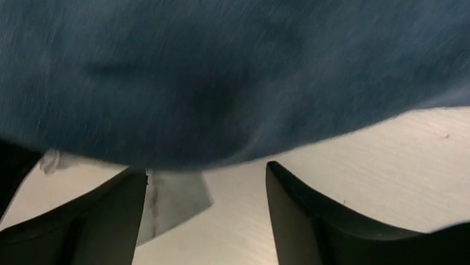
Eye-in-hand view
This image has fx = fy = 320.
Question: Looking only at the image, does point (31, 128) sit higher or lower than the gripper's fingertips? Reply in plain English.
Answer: In the image, point (31, 128) appears higher than the gripper's fingertips.

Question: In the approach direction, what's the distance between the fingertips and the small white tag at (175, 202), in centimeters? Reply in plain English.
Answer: Moving straight along its axis, the tool tip reaches the level of the small white tag at (175, 202) after 2.6 centimeters.

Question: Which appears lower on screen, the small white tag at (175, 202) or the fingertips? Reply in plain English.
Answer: The small white tag at (175, 202) is lower in the picture.

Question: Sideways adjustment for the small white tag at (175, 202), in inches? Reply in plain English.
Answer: The side offset from the fingertips to the small white tag at (175, 202) works out to 1.0 inches to the left.

